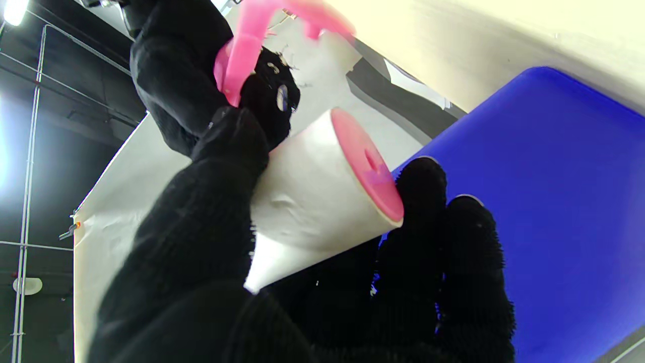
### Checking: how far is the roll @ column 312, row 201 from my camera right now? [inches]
about 3.6in

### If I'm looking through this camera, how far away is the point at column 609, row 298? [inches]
about 7.3in

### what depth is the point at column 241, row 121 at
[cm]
about 9.0cm

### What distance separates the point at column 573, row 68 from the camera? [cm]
about 22.4cm

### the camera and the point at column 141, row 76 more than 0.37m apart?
nope

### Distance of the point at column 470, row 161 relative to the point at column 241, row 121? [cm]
about 23.0cm

